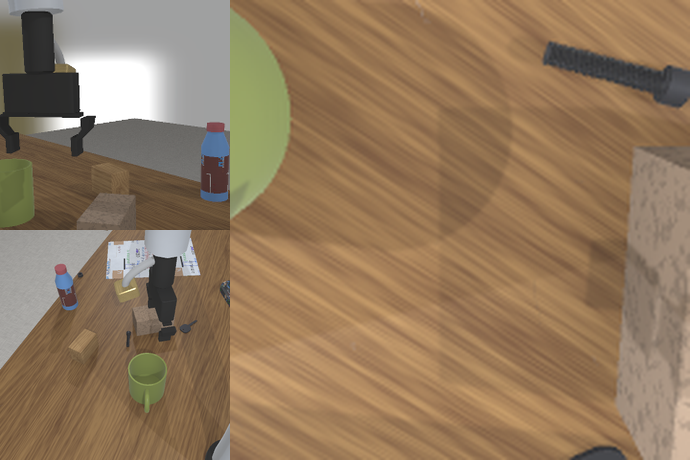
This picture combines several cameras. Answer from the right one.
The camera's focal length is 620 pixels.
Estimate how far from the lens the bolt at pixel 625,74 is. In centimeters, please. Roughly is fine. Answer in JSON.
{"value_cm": 20}
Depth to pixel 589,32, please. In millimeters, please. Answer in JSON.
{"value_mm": 203}
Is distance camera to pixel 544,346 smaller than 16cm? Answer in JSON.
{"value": false}
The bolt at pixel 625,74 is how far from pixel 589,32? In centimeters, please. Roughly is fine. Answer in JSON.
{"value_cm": 2}
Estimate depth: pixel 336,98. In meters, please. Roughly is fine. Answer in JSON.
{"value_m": 0.21}
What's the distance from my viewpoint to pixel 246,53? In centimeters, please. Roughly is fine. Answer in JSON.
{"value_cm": 17}
